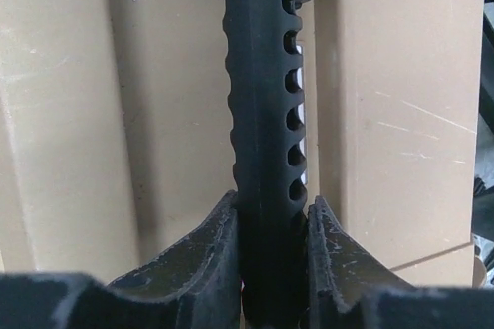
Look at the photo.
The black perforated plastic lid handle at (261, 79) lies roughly 2.1 inches from the fingertips.
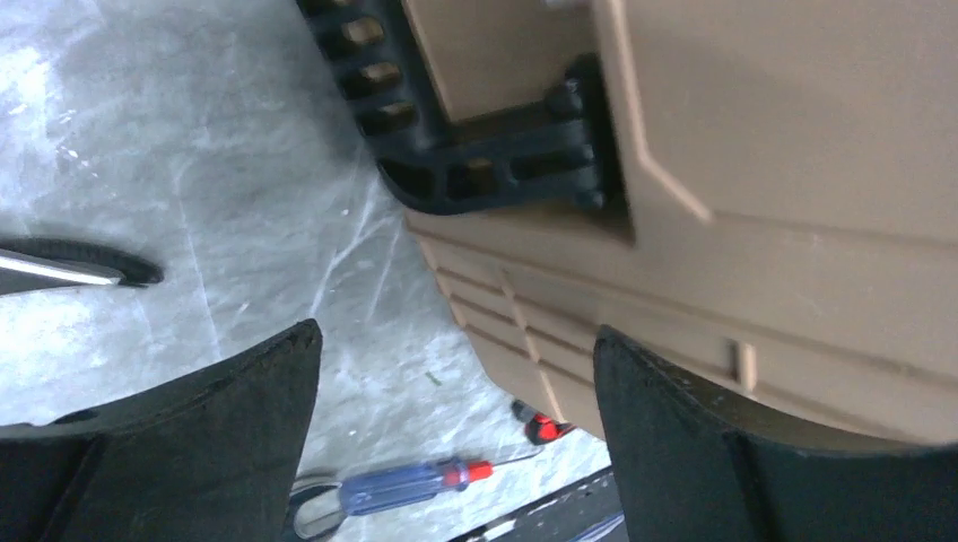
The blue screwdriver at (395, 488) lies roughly 7.2 inches from the fingertips.
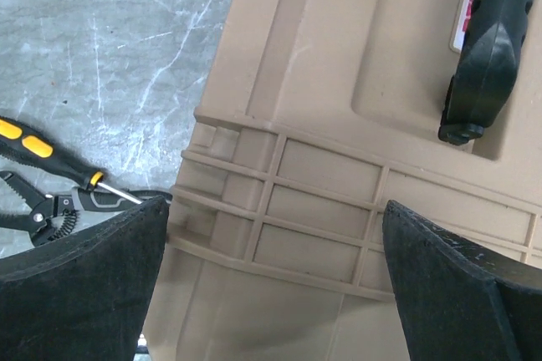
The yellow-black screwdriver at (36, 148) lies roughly 9.9 inches from the fingertips.
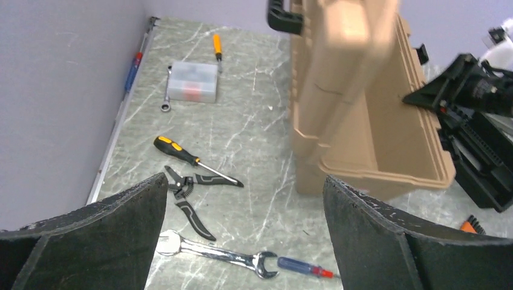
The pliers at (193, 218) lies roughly 14.8 inches from the fingertips.
